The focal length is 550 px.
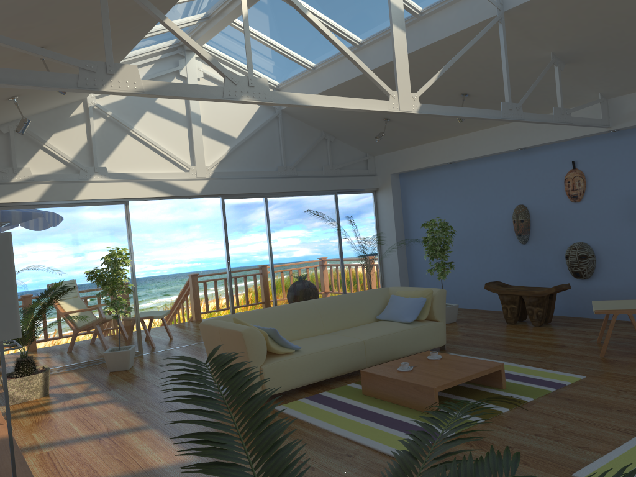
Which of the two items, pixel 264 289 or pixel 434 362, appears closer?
pixel 434 362

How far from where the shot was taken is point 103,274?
6.35 meters

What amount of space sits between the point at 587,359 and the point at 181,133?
556 centimetres

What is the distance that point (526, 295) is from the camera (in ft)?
21.6

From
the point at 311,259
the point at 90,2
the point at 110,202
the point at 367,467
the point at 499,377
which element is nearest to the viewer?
the point at 367,467

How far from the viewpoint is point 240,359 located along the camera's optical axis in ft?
14.9

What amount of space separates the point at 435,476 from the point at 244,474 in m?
0.42

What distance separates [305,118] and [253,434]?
7524 millimetres

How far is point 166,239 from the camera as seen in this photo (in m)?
13.9

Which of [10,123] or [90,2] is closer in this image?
[90,2]

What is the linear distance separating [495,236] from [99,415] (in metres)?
5.58

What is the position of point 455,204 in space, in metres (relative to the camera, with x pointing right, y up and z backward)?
(2.08, 0.51, -8.32)

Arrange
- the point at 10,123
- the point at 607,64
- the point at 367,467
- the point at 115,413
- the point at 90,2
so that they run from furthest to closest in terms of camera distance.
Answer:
the point at 10,123
the point at 607,64
the point at 115,413
the point at 90,2
the point at 367,467

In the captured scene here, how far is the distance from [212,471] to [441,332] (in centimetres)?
473

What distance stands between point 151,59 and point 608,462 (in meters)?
6.68

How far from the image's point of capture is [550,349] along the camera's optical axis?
5.43 metres

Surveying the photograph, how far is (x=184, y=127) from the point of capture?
750cm

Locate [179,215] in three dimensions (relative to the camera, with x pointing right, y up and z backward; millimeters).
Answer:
(-3509, 591, -13984)

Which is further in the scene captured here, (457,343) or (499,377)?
(457,343)

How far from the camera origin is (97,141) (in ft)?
22.4

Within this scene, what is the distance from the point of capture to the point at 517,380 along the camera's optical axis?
176 inches

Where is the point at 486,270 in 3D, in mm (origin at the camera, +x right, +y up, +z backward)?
(2431, -463, -7969)

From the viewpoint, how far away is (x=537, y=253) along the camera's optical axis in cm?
728
